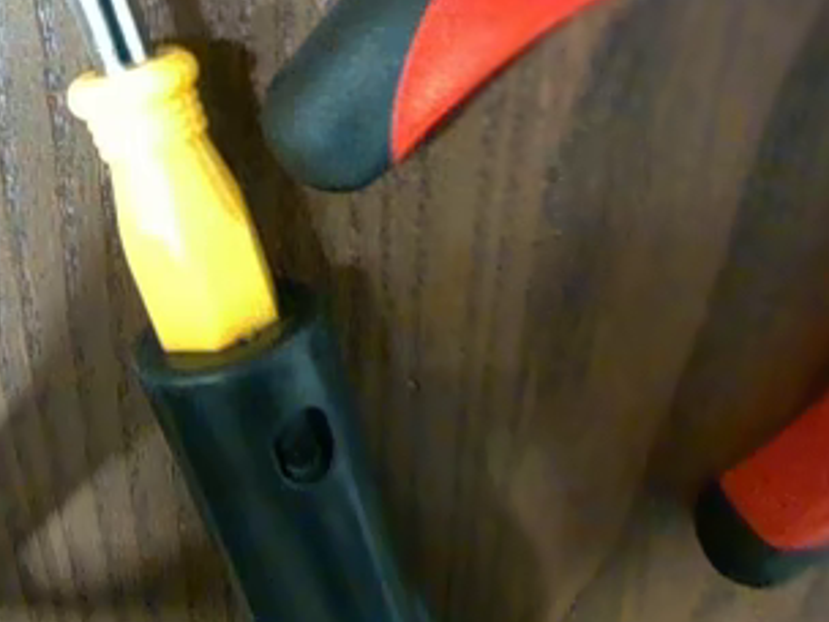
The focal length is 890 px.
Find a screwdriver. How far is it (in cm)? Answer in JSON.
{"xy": [238, 364], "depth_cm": 7.5}
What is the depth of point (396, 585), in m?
0.091
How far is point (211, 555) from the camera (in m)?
0.106
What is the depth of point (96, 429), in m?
0.096
